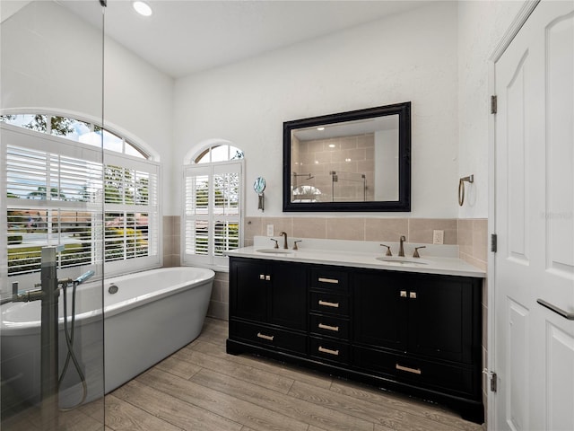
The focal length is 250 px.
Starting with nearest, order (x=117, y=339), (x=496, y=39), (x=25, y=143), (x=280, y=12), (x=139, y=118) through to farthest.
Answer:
(x=25, y=143) → (x=496, y=39) → (x=117, y=339) → (x=280, y=12) → (x=139, y=118)

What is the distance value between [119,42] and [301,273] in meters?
3.16

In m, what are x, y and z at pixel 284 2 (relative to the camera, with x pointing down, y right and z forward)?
(-1.89, -0.02, 2.24)

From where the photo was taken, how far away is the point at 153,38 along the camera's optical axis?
2.69 m

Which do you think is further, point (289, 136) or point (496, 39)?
point (289, 136)

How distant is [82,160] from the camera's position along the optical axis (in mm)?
1200

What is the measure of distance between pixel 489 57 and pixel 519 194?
0.90m

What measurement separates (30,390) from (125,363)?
3.39 ft

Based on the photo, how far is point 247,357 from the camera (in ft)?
7.55

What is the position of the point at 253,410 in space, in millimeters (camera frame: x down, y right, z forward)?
(1290, -222, 1669)

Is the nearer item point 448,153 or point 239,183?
point 448,153

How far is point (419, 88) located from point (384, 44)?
566 millimetres

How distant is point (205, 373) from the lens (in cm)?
206

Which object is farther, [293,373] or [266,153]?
[266,153]

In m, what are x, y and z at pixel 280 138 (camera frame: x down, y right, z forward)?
(-0.86, -0.08, 2.82)

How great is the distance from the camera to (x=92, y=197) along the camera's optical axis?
126 cm

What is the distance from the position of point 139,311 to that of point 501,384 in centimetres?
246

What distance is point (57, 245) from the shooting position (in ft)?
3.63

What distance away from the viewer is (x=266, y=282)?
2.24 m

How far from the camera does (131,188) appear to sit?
119 inches

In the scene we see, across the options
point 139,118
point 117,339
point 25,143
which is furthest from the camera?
point 139,118

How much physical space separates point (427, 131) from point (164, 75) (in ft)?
10.7

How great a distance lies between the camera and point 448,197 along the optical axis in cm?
215
